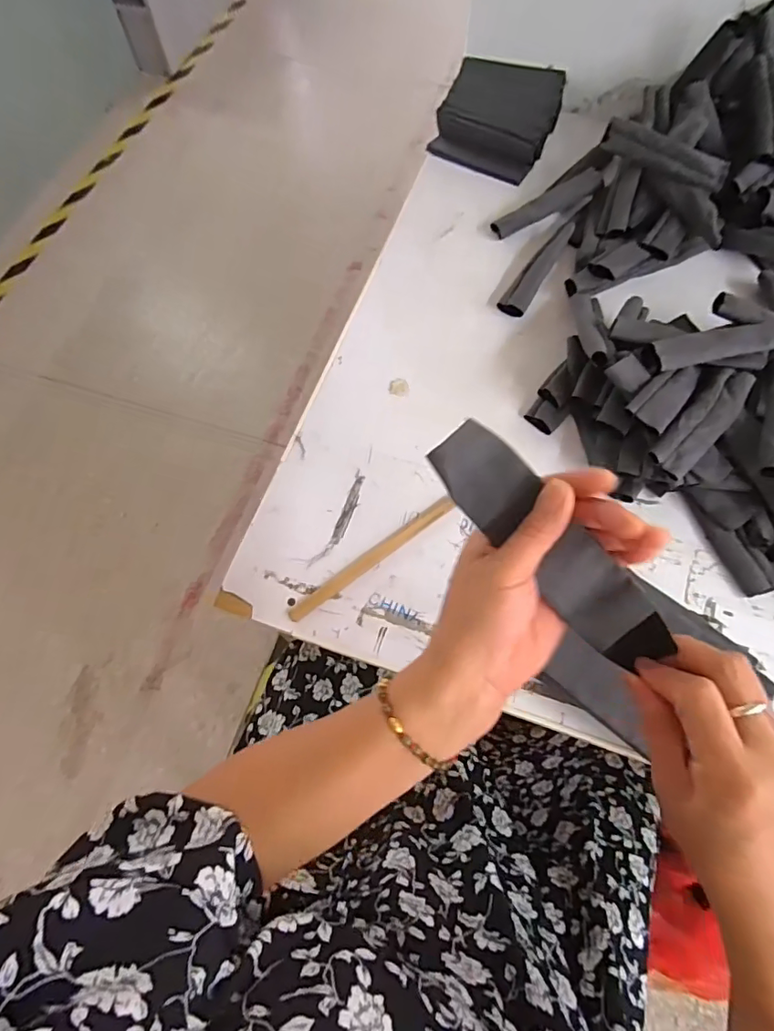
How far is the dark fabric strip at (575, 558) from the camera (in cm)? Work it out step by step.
Edge pixels: (446, 437), (656, 661)
True size: about 17.2 cm
Size in the image = sqrt((656 - 446)^2 + (661 - 437)^2) = 307 px
Focal length: about 530 px
Distance from the camera = focal length * true size / size in the image = 530 * 17.2 / 307 = 29.7 cm
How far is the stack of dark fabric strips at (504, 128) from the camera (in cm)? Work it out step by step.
Edge pixels: (518, 64), (479, 173)
True size: about 16.7 cm
Size in the image = sqrt((518 - 479)^2 + (173 - 64)^2) = 116 px
Distance from the camera = focal length * true size / size in the image = 530 * 16.7 / 116 = 76.3 cm
